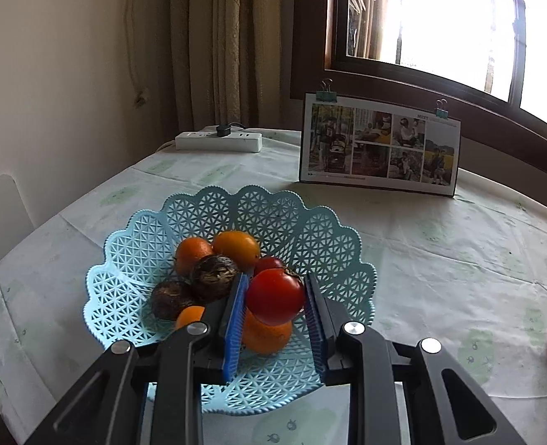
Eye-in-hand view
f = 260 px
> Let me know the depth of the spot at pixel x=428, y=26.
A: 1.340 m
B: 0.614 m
B
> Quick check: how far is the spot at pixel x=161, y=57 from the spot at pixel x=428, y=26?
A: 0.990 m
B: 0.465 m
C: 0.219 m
A
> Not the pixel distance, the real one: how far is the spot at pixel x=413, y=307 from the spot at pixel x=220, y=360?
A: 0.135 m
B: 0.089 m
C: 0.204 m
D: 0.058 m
C
